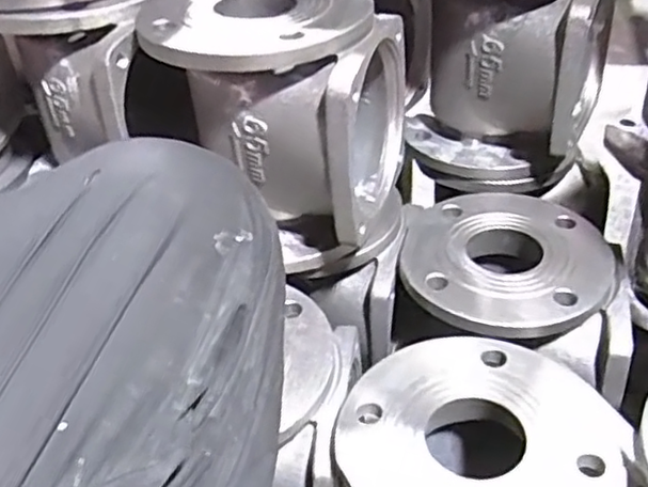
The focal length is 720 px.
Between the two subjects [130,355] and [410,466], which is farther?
[410,466]

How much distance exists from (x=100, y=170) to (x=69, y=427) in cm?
11.6

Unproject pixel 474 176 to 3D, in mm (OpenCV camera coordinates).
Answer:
(148, -65, 700)

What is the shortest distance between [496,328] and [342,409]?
13.6 cm

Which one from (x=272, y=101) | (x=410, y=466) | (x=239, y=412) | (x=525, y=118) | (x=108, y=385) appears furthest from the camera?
(x=525, y=118)

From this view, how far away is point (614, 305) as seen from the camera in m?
0.562

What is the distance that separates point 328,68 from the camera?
0.520m

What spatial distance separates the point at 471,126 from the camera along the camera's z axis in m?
0.706

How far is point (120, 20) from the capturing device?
1.926 feet

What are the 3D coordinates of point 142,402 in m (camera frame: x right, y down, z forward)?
(-0.077, 0.067, 0.312)

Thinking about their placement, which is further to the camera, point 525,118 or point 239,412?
point 525,118

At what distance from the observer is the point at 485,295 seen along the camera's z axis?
57.1 cm

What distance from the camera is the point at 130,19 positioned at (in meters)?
0.588

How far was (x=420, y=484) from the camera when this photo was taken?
448 millimetres

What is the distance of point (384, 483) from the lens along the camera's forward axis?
0.450 meters

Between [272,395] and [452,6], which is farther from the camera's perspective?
[452,6]

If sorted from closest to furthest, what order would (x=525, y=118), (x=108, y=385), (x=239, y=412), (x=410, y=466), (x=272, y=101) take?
(x=108, y=385) < (x=239, y=412) < (x=410, y=466) < (x=272, y=101) < (x=525, y=118)

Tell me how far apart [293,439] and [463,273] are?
0.640 ft

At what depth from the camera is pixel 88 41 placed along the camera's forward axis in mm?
611

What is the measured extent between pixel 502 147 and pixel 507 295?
19.3cm

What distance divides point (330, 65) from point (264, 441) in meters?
0.264

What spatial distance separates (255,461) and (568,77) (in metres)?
0.418

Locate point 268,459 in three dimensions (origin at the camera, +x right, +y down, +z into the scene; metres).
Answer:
(-0.032, 0.125, 0.424)
